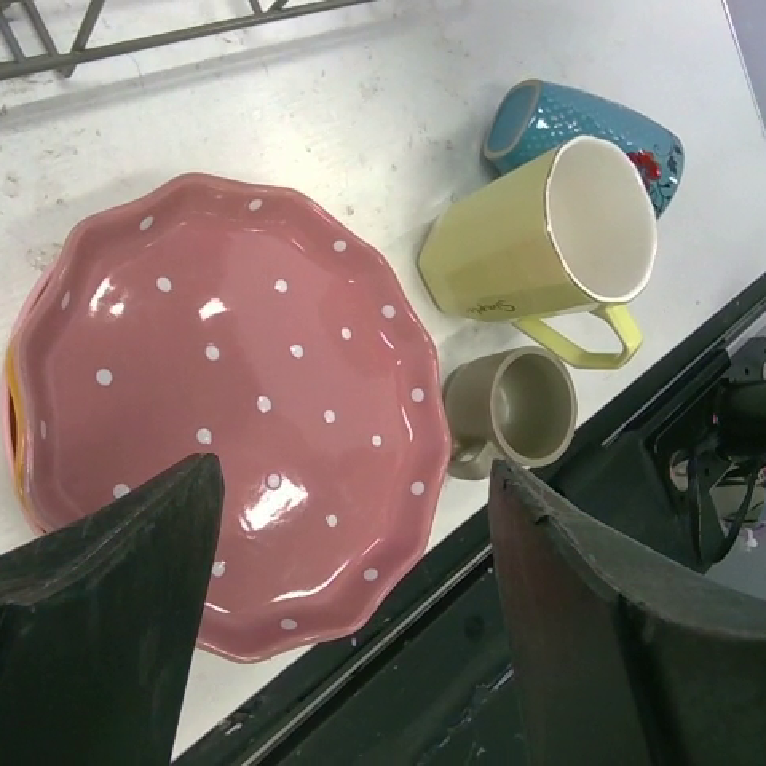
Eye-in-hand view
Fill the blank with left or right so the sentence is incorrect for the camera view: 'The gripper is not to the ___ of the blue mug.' left
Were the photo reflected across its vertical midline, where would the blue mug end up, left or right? left
